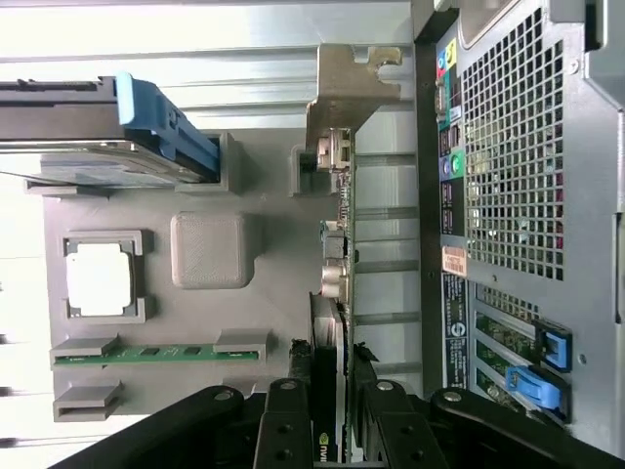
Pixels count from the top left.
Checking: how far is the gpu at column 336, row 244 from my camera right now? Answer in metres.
0.149 metres
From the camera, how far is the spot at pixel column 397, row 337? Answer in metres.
0.295 metres
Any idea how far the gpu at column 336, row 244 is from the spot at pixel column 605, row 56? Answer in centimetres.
11.5 centimetres
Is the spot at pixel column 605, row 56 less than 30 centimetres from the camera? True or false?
true
